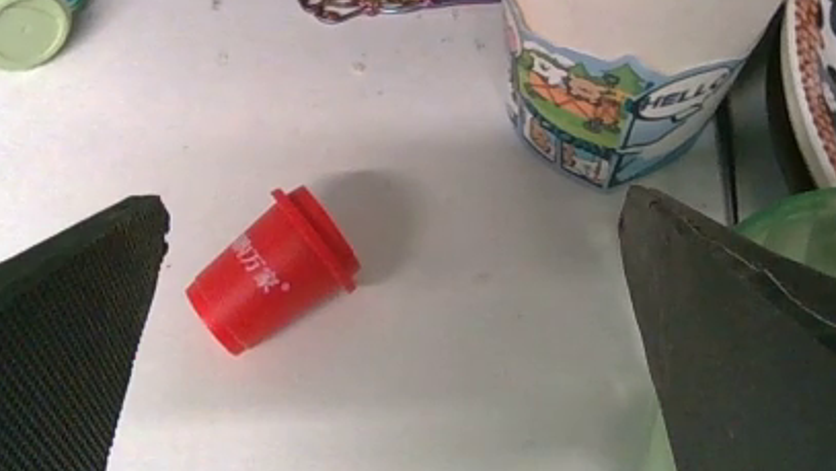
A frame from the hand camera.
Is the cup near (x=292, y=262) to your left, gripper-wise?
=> yes
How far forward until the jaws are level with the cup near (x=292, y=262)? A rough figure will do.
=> 3 cm
